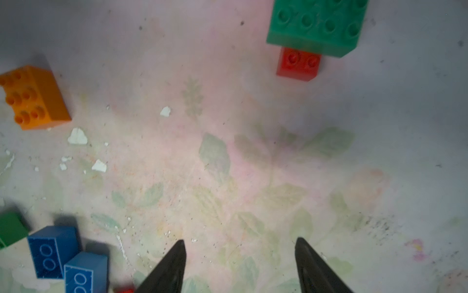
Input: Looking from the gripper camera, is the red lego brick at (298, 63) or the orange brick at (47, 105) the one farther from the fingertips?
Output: orange brick
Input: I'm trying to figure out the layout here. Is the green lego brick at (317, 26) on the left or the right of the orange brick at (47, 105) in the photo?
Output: right
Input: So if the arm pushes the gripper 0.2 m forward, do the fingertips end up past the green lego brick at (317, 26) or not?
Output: Yes.
